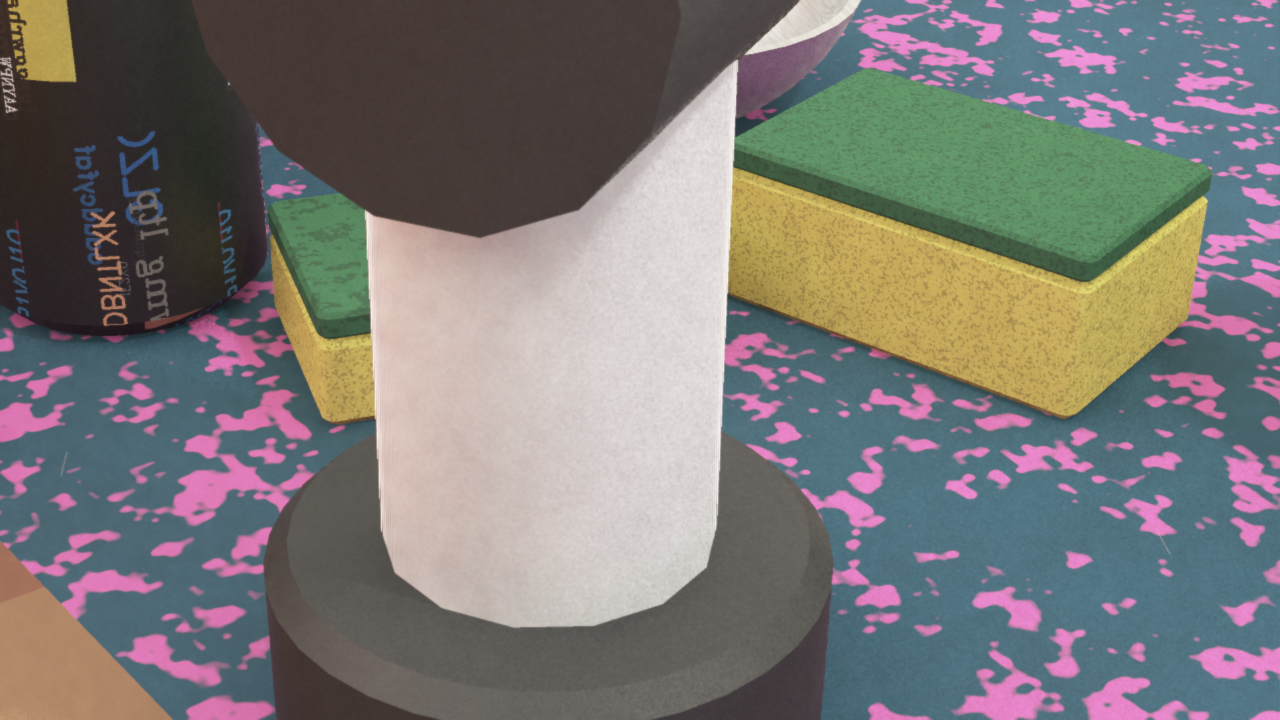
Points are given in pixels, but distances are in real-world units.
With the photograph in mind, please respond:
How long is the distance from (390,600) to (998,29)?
37.4 centimetres

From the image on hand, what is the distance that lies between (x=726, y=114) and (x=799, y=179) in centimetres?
16.4

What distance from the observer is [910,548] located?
40.0 centimetres

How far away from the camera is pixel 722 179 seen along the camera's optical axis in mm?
300

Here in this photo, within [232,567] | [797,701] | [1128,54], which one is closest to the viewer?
[797,701]

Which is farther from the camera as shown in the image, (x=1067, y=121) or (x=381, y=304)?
(x=1067, y=121)

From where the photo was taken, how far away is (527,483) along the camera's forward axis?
0.306 metres

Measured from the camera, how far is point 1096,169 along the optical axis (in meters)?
0.458

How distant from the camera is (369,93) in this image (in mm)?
270

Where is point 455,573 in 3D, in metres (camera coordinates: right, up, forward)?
(-0.028, -0.032, 0.318)

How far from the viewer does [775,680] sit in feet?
1.052

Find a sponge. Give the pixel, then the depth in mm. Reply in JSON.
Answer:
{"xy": [966, 236], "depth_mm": 437}

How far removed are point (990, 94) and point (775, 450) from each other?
203 millimetres

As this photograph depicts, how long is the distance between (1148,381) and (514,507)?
19.7cm

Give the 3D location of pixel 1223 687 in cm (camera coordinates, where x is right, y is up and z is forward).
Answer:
(10.1, -5.7, 36.6)

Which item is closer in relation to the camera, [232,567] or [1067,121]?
[232,567]

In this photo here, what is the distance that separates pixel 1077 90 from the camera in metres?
0.599

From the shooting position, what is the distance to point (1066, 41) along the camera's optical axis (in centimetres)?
63.2
